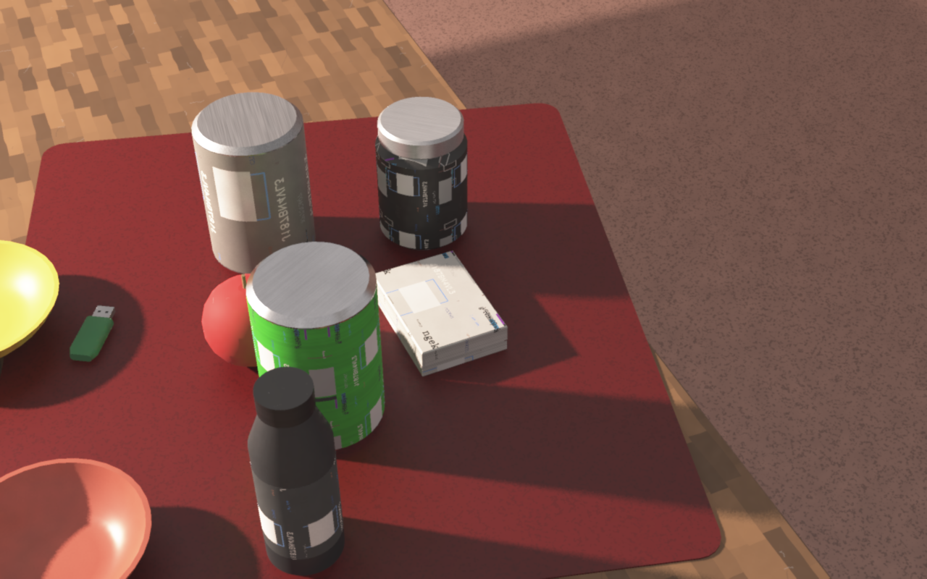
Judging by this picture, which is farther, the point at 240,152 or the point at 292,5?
the point at 292,5

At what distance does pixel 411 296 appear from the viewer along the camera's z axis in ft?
2.656

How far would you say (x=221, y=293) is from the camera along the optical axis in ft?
2.508

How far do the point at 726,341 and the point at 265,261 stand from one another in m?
1.340

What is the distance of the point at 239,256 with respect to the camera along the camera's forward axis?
33.21 inches

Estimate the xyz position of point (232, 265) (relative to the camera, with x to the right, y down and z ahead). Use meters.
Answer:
(-0.162, -0.017, 0.853)

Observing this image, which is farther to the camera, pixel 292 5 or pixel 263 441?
pixel 292 5

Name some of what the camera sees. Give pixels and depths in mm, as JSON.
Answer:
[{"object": "jar", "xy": [421, 173], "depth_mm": 827}, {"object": "can", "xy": [323, 330], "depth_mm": 665}]

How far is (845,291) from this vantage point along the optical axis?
2017 mm

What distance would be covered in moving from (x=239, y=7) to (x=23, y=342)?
1.595ft

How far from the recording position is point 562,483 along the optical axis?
2.353 ft

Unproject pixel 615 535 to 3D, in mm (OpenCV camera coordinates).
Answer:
(86, 139, 689)

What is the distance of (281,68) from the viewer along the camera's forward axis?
3.514 feet

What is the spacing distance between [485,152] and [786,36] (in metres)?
1.862

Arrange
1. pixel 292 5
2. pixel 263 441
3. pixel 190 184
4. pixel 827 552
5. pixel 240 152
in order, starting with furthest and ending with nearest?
pixel 827 552 → pixel 292 5 → pixel 190 184 → pixel 240 152 → pixel 263 441

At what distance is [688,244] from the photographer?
210.8 cm

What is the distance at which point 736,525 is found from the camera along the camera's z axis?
0.695 m

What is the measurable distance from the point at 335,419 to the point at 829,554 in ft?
3.615
